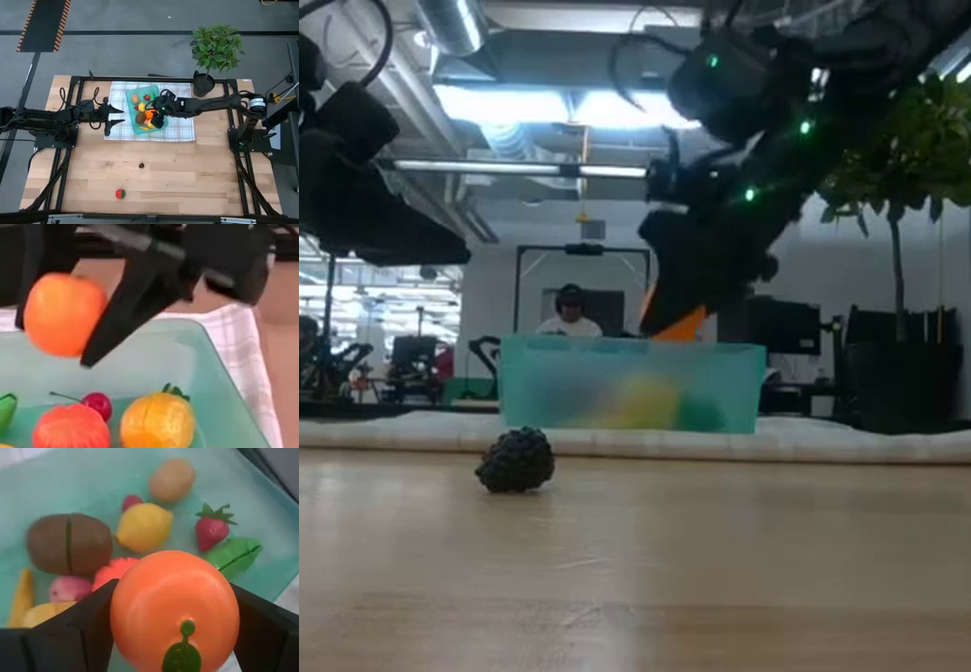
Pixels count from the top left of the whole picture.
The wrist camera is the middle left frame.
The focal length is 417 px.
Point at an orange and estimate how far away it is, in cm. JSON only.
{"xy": [66, 314], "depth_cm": 24.2}
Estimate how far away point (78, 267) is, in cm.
62.4
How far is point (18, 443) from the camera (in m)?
0.313
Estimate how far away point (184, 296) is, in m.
0.257
